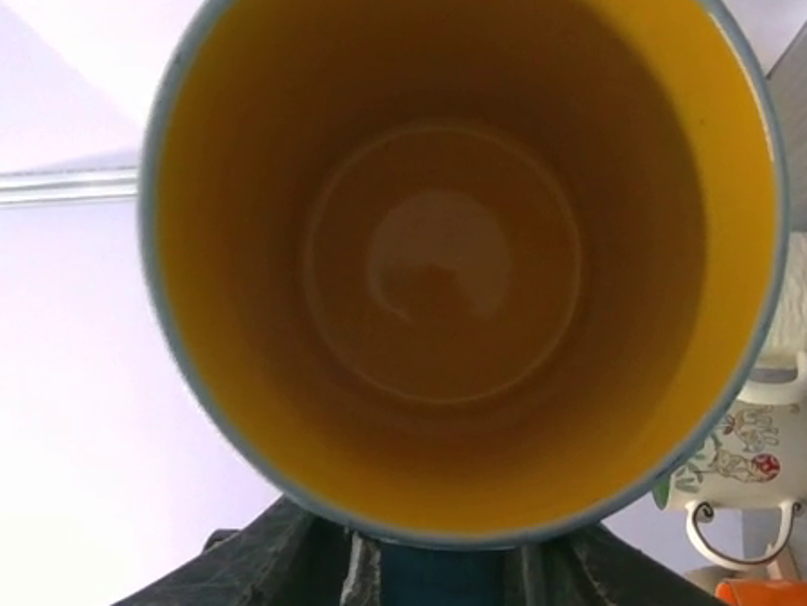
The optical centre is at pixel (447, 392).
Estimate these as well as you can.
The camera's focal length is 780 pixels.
Input: Please report the offset of the blue handle from the fingertips as a signed x, y, z triple in millimeters along the camera axes x right, y down, z forward.
Output: [2, 12, -28]
Input: Vector, fingertips to the mug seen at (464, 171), camera axes x right, y down, z forward, millimeters.
Output: [6, -58, -7]
